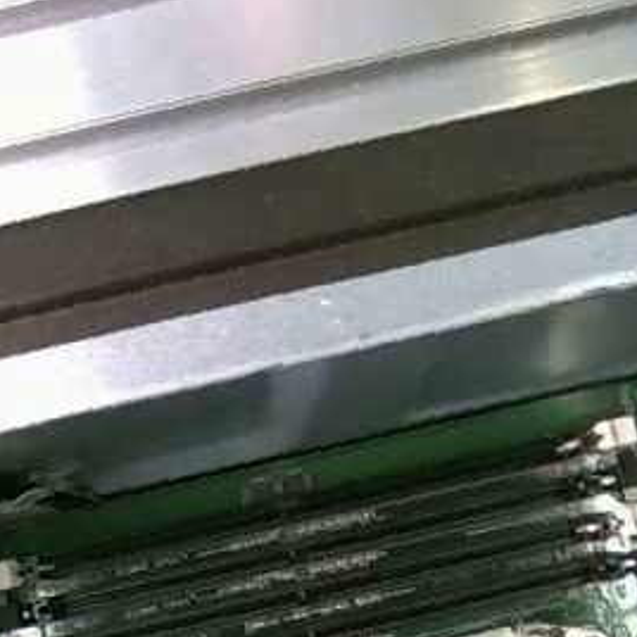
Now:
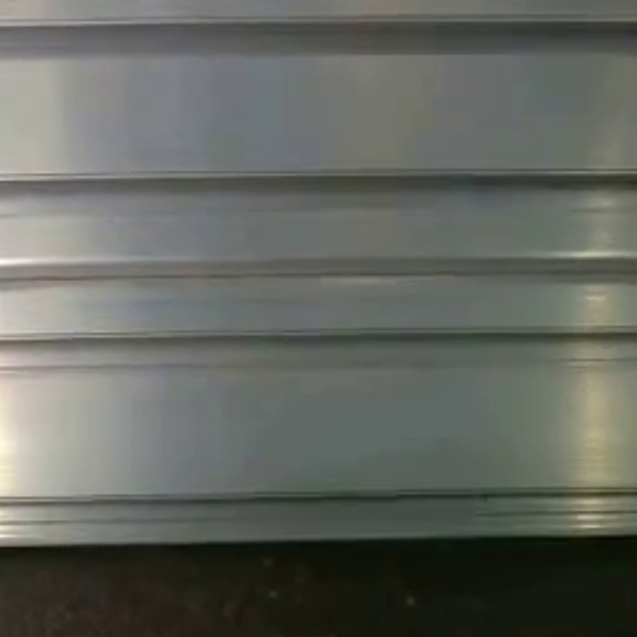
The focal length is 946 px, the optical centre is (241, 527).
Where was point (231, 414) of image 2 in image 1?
hidden
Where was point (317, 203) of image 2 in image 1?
[228, 121]
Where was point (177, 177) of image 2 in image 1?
[103, 124]
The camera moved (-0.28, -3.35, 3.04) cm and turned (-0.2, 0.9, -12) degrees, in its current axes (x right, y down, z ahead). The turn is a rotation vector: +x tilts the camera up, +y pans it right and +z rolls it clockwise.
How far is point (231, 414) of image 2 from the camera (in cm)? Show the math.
Same point in image 1: hidden, so can't triangulate
Estimated depth ≈ 23.8 cm
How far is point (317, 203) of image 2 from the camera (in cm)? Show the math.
Same point in image 1: (228, 121)
Lens distortion: small
Corrected for the turn = (228, 121) rotated by (0.2, -0.9, 12) degrees = (298, 122)
Parallax in y = 122 − 203 = -81 px
Pixels from centre = 122 − 527 = -405 px
Depth = (focal length × move down − pixels from centre × move ahead) / parallax = (946 × (-3.35) − (-405) × 3.04) / (-81) = (-3169.1 − (-1231.2)) / (-81) = -1937.9 / (-81) = 23.9 cm
